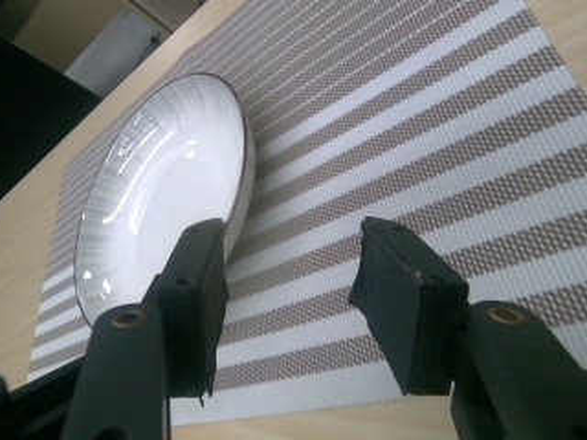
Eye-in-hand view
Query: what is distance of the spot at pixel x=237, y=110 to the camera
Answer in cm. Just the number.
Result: 24.8
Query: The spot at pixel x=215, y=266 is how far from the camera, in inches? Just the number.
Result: 3.5
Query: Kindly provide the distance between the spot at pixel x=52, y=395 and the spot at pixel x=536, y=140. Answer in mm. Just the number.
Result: 176
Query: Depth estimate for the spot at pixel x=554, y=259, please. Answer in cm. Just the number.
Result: 14.6
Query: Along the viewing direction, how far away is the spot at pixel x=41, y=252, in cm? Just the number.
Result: 42.6
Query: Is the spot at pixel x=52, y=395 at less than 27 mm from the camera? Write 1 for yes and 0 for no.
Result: 0
